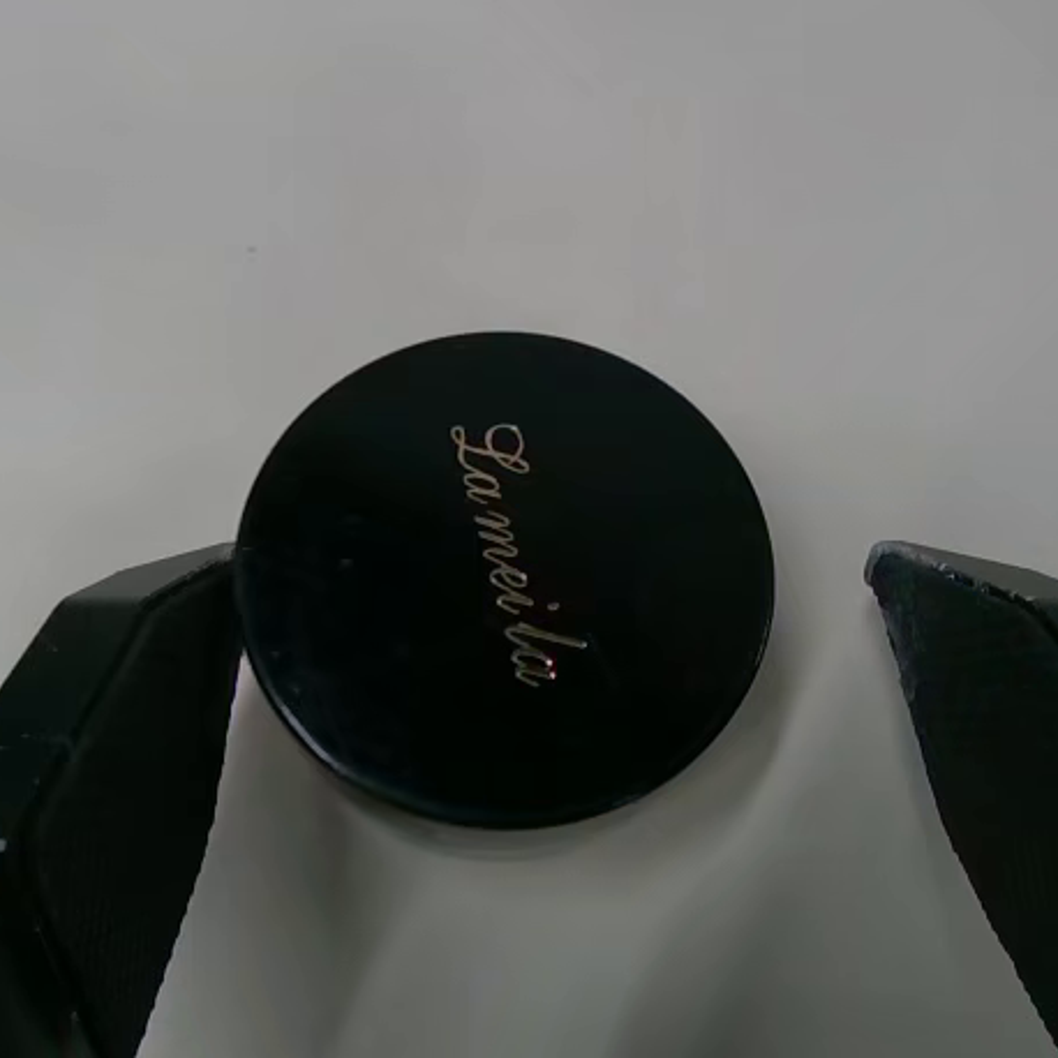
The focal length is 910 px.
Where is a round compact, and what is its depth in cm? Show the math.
Pixel: (507, 578)
Endpoints: (236, 579), (772, 579)
Span in the image = 772 − 236 = 536 px
True span ≈ 4.9 cm
Distance from the camera = focal length × true span ÷ span in the image = 910 × 4.9 ÷ 536 = 8.3 cm
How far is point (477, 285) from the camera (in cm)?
13.6
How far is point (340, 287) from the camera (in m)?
0.136
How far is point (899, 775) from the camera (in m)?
0.101
